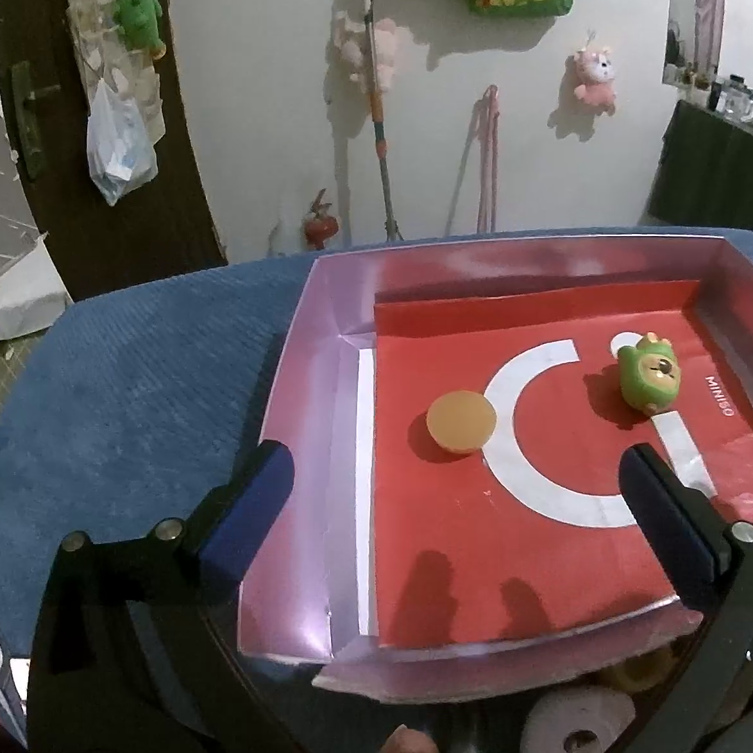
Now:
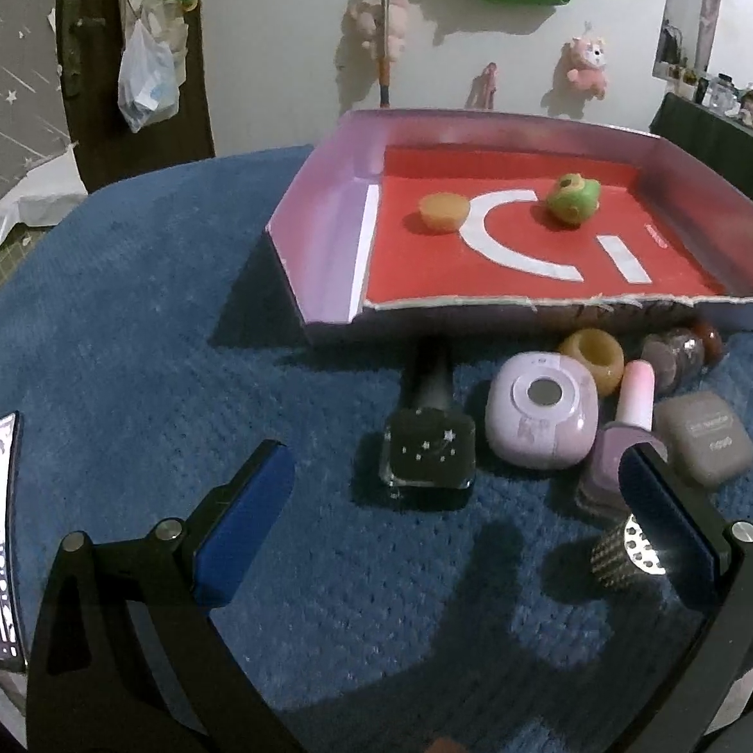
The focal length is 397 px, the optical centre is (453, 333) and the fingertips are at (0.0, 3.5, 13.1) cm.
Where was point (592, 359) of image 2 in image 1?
[636, 675]
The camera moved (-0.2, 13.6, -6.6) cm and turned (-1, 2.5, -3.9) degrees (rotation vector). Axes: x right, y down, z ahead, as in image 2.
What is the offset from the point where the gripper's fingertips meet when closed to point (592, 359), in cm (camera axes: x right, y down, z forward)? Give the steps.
In image 1: (636, 675)
Lens distortion: too large to triangulate
Estimated depth ≈ 18.5 cm
Right of the camera ≈ 6.8 cm
Down from the camera ≈ 1.3 cm
From the fingertips = (right, down, depth) − fingertips = (6.8, 1.3, 18.5) − (0.0, 3.5, 13.1) = (6.8, -2.2, 5.4) cm
Between the fingers? no
